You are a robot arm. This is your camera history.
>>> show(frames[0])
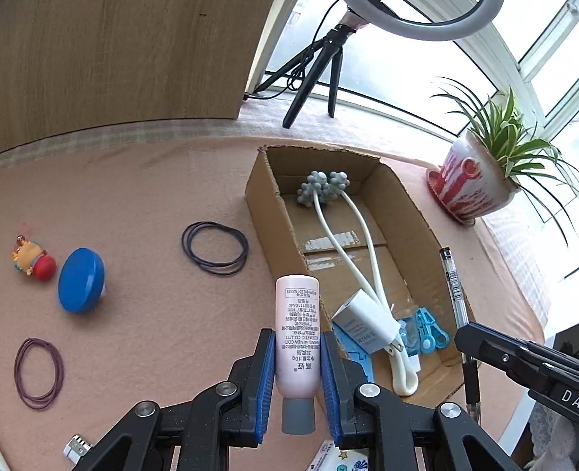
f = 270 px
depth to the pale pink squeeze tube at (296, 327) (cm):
11
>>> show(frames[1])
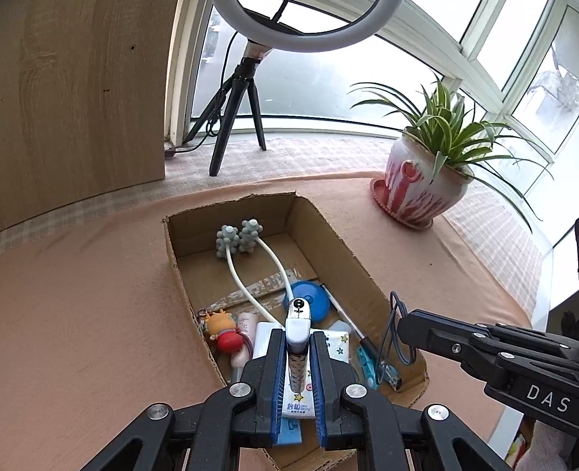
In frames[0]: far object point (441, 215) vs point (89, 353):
point (441, 215)
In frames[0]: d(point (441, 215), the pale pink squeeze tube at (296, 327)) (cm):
44
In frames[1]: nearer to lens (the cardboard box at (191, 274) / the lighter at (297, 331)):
lighter
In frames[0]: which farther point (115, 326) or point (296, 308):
point (115, 326)
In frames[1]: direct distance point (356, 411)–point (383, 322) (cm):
20
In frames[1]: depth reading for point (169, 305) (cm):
25
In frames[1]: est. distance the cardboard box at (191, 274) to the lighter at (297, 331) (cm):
20
